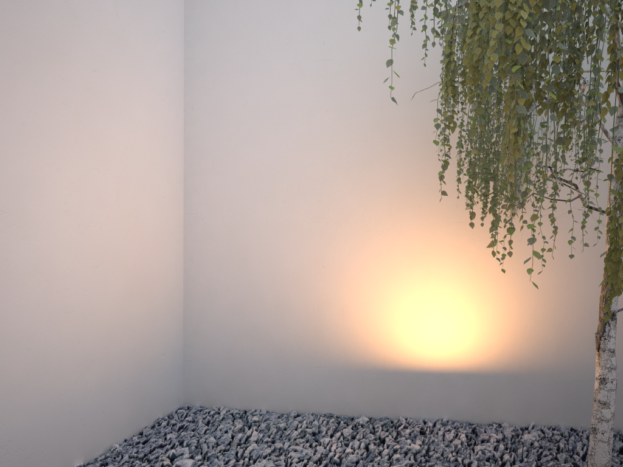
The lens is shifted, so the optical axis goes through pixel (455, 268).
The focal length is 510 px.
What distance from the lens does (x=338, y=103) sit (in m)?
2.87

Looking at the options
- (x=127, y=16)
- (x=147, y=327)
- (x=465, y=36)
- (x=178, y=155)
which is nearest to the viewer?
(x=465, y=36)

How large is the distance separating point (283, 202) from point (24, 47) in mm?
1284

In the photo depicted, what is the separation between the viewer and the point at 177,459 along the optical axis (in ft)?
7.85

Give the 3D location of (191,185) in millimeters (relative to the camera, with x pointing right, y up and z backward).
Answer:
(-1540, 478, -2971)

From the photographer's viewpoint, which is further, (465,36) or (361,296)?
(361,296)

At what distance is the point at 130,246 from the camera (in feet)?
8.42

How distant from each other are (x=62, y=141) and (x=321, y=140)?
118cm

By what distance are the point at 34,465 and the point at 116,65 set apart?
5.87ft

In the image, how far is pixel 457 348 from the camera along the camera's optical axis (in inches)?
116

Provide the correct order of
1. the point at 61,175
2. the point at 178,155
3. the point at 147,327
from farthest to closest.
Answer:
the point at 178,155 → the point at 147,327 → the point at 61,175

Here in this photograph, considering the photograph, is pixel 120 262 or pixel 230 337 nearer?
pixel 120 262

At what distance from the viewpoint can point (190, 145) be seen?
2.95 metres

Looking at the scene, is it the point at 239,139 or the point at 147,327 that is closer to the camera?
the point at 147,327

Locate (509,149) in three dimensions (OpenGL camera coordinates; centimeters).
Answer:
(15, 34, -145)

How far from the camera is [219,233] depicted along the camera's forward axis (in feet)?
9.79

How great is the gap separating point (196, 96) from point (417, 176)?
136 centimetres

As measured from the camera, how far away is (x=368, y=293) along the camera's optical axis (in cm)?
295

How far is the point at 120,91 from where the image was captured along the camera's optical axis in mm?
2438

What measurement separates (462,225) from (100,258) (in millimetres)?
1767

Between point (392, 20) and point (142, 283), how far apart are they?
1.88 m

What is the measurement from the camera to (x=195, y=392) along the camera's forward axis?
3077 millimetres

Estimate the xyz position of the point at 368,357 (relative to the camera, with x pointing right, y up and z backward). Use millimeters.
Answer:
(-498, -520, -2982)
